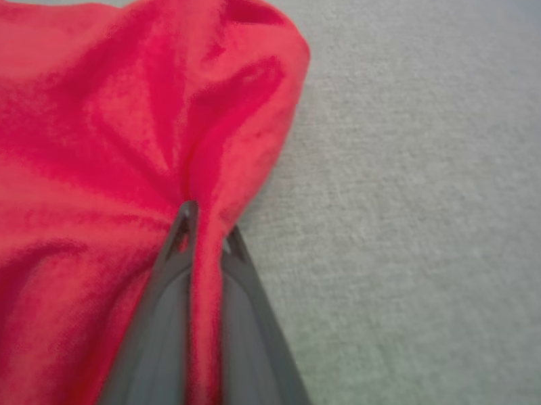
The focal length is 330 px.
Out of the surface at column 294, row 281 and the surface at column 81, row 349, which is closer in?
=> The surface at column 81, row 349.
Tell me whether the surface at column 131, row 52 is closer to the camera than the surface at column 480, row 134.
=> Yep.
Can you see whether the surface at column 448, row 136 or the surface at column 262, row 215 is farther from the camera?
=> The surface at column 448, row 136.
